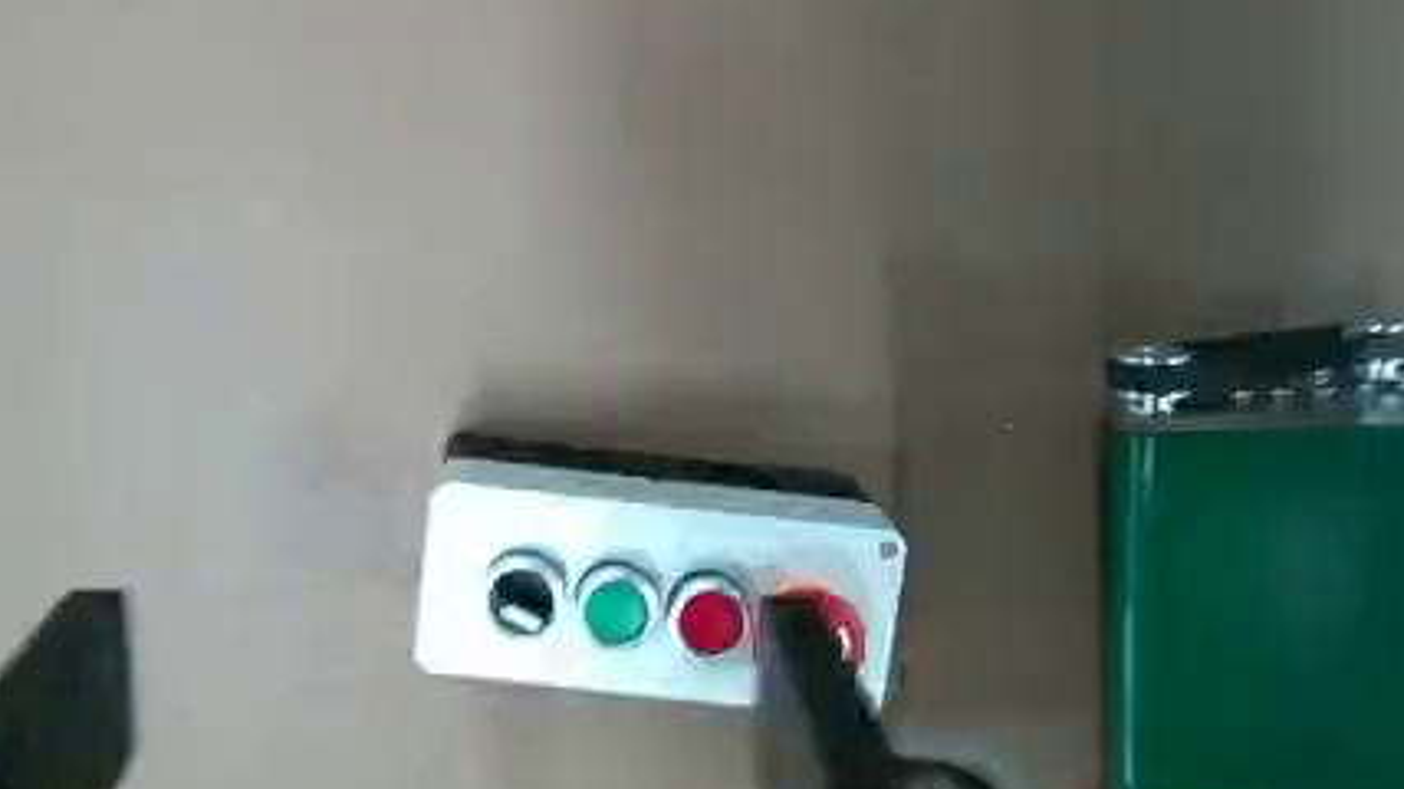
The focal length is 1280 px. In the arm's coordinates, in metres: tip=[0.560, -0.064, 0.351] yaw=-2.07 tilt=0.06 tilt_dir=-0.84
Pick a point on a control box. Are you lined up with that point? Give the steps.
Control box: pixel (665, 596)
Where the gripper would land: (496, 280)
Offset right in the image ~ 0.061 m
Offset up in the image ~ -0.106 m
Image right, in the arm's axes = (cos(yaw), sin(yaw)) = (cos(-2.07), sin(-2.07)) = (-0.479, -0.878)
Image up, in the arm's axes = (-sin(yaw), cos(yaw)) = (0.878, -0.479)
Move = offset right * image right + offset up * image up = 0.061 * (-0.479, -0.878) + (-0.106) * (0.878, -0.479) = (-0.122, -0.003) m
New position = tip + move = (0.560, -0.064) + (-0.122, -0.003) = (0.438, -0.067) m
Length of the move = sqrt((-0.122)**2 + (-0.003)**2) = 0.122 m
Lined up (within 0.02 m)? 0.122 >= 0.02, so no
